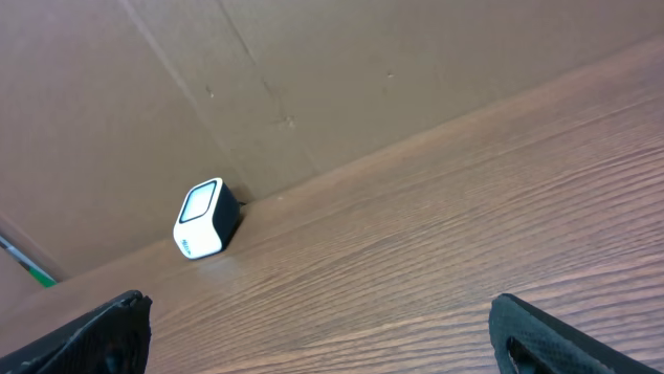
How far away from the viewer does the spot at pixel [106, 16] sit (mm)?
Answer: 543mm
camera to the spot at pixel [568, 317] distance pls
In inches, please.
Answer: 9.4in
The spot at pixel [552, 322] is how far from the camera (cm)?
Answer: 7.5cm
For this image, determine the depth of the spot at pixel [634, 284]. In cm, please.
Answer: 23.8cm
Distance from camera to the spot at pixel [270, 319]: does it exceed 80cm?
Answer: no
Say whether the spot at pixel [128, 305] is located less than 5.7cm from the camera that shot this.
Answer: no
